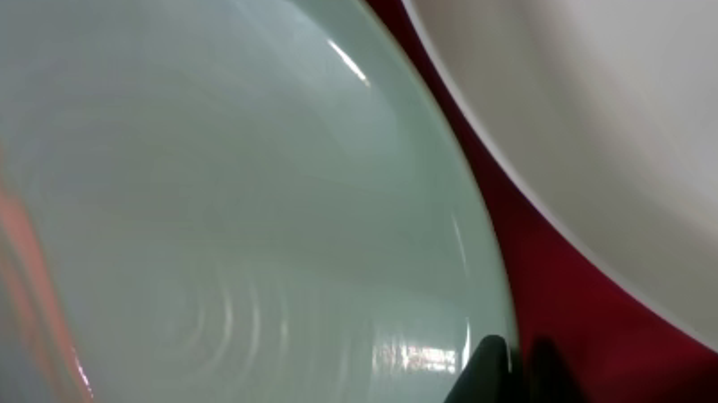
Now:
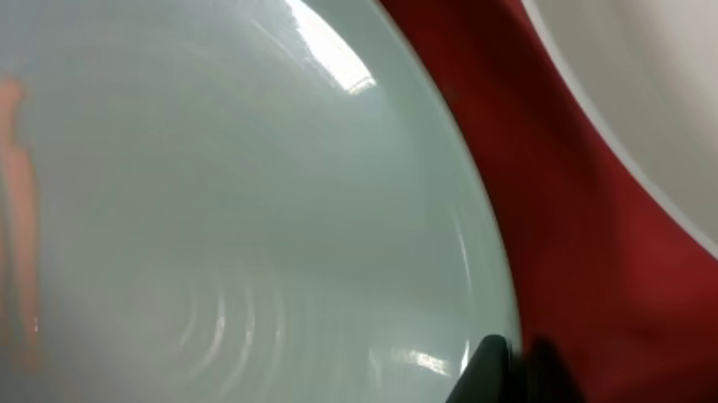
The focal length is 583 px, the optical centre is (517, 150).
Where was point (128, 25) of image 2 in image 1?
[96, 58]
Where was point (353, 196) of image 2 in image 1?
[302, 214]
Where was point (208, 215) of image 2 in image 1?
[174, 231]
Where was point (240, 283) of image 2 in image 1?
[205, 294]
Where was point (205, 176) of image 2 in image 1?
[170, 195]
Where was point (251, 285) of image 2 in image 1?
[215, 296]
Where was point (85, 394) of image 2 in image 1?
[68, 396]
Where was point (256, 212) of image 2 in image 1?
[217, 228]
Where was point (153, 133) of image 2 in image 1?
[122, 156]
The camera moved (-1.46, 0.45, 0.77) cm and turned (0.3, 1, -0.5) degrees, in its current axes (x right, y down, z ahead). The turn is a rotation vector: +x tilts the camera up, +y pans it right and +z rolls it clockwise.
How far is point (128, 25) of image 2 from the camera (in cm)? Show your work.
Match in image 1: (96, 58)
Lens distortion: small
Corrected for the turn = (96, 58) rotated by (-0.3, -1, 0.5) degrees = (82, 56)
Disparity in x = 82 - 128 = -46 px
Pixels from centre = 82 - 517 = -435 px
Depth = (focal length · move right - pixels from centre · move ahead) / disparity = (583 · (-1.46) - (-435) · 0.77) / (-46) = (-851.18 - (-334.95)) / (-46) = -516.23 / (-46) = 11.2 cm
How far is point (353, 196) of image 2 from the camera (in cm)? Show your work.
Match in image 1: (302, 214)
Lens distortion: small
Corrected for the turn = (302, 214) rotated by (-0.3, -1, 0.5) degrees = (290, 216)
Disparity in x = 290 - 353 = -63 px
Pixels from centre = 290 - 517 = -227 px
Depth = (focal length · move right - pixels from centre · move ahead) / disparity = (583 · (-1.46) - (-227) · 0.77) / (-63) = (-851.18 - (-174.79)) / (-63) = -676.39 / (-63) = 10.7 cm
